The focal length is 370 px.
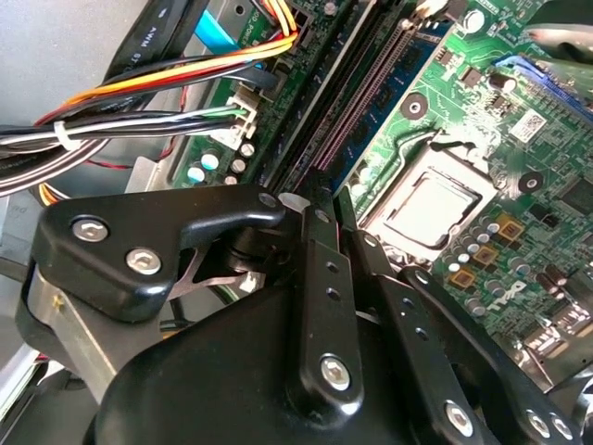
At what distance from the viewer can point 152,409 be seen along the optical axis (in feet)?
0.177

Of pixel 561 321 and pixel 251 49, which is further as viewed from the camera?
pixel 561 321

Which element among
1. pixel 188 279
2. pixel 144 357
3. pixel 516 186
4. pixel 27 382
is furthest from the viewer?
pixel 516 186

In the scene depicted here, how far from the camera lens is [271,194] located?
0.122 metres

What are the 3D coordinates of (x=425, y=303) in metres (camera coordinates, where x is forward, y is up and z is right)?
(0.113, -0.026, 0.040)

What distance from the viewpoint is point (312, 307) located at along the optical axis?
0.081 metres

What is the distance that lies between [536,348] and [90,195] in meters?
0.287

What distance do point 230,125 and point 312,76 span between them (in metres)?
0.041

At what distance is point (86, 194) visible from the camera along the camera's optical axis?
7.82 inches

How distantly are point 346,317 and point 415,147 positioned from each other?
11.4 cm

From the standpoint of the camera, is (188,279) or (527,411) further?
(188,279)

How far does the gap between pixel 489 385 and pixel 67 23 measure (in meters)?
0.209

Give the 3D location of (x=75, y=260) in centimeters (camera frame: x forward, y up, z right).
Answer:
(6.7, -0.7, -4.1)

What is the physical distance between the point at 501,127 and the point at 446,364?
130 millimetres

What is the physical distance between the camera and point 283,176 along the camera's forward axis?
0.570ft

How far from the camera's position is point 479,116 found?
16.5 centimetres

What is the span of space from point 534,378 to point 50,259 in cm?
27.3

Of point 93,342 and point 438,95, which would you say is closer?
point 93,342

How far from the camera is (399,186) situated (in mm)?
179

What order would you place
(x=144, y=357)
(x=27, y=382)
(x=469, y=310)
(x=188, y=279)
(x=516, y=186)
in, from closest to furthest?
1. (x=144, y=357)
2. (x=188, y=279)
3. (x=27, y=382)
4. (x=516, y=186)
5. (x=469, y=310)

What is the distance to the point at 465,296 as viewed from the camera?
22.0 centimetres

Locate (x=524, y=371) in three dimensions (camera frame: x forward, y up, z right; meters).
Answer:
(0.238, -0.099, 0.150)

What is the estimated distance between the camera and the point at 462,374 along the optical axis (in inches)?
3.86
